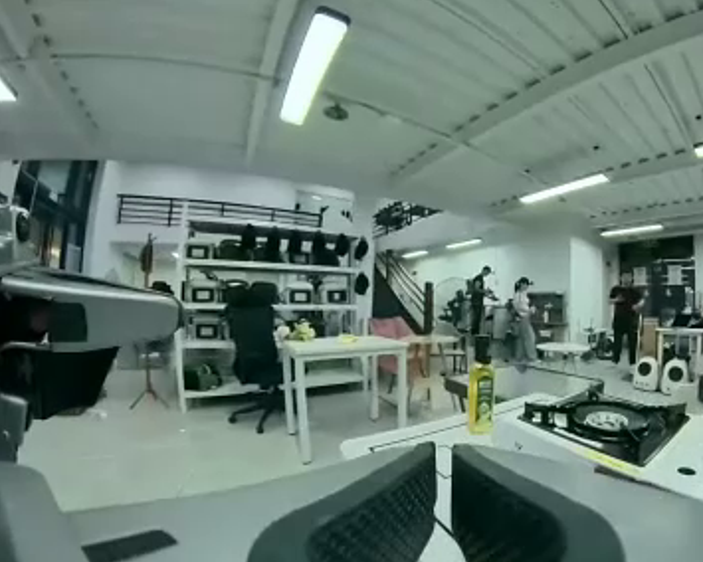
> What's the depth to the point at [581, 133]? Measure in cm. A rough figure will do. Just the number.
236
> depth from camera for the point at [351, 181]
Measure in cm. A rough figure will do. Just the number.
422
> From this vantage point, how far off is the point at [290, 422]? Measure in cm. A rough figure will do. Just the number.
232
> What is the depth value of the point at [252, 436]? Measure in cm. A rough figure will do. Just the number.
231
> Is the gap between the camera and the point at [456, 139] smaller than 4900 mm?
Yep.
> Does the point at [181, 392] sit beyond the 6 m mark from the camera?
Nope.
